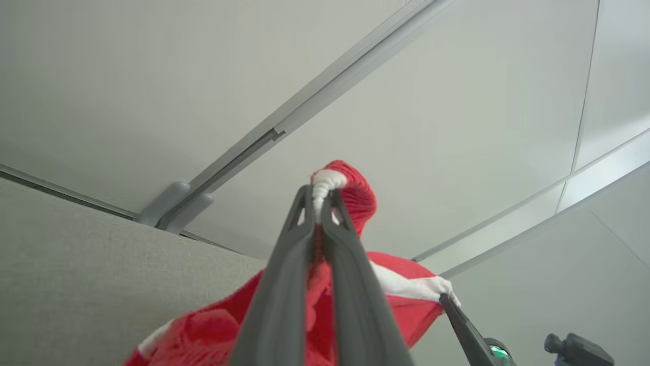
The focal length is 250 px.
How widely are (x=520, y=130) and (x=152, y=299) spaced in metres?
0.951

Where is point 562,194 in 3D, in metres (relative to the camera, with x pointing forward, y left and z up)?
(1.020, -1.007, -0.083)

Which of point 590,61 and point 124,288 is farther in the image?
point 590,61

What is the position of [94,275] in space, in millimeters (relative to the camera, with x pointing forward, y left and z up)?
(240, 233, -102)

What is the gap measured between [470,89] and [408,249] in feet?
2.270

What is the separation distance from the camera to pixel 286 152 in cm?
58.6

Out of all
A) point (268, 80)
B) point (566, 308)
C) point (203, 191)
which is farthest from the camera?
point (566, 308)

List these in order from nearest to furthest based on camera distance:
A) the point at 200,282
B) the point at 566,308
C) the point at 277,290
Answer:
the point at 277,290 → the point at 200,282 → the point at 566,308

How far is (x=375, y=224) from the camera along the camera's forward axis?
87.2 centimetres

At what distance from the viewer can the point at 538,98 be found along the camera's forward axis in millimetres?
666

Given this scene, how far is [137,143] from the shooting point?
47.2 centimetres

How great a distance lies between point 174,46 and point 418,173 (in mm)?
665

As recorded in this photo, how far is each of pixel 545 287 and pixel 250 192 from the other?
1252 mm

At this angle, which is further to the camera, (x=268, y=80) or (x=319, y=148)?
(x=319, y=148)

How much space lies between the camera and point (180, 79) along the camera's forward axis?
1.376 feet

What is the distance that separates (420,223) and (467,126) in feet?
1.336

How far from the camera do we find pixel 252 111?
0.495 metres

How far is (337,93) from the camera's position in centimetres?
52.2

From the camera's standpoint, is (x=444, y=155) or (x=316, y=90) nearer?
(x=316, y=90)

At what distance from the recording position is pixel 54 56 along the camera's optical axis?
1.140ft

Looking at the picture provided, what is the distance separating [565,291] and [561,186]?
1.388ft

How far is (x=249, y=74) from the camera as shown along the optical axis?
0.447 meters

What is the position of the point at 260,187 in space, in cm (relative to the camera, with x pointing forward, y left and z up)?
(63.5, 16.5, -3.2)
